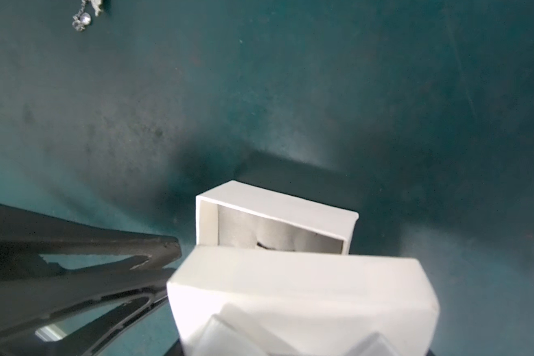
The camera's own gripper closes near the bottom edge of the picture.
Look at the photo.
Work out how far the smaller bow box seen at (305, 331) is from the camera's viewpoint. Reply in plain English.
6.7 centimetres.
